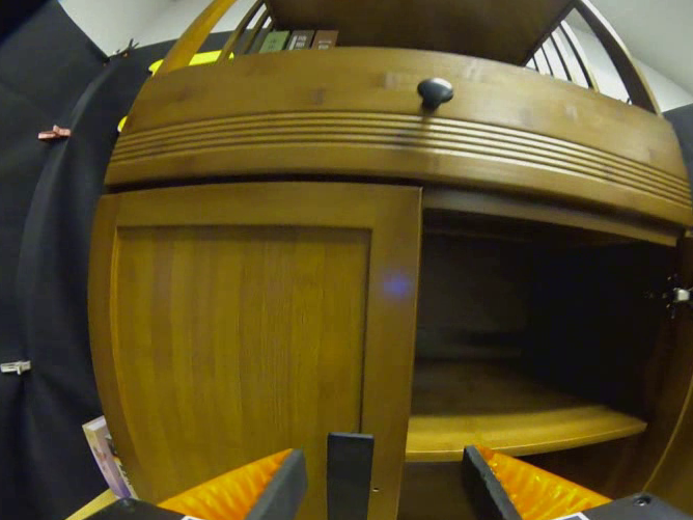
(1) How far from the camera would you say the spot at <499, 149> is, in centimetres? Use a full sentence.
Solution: Seen from the camera, the spot at <499, 149> lies at a depth of 21.9 centimetres.
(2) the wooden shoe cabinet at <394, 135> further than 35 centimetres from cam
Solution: No
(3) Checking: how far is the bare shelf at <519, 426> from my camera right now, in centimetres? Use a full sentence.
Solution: The bare shelf at <519, 426> lies at roughly 25.4 centimetres from the camera.
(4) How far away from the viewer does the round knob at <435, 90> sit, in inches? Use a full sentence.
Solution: The estimated depth of the round knob at <435, 90> from the camera is 8.3 inches.
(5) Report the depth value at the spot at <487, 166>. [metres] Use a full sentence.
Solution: The camera sees the spot at <487, 166> at a depth of 0.218 metres.
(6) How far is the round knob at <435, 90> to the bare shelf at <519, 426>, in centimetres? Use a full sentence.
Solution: A straight line from the round knob at <435, 90> to the bare shelf at <519, 426> would be 34.7 centimetres long.
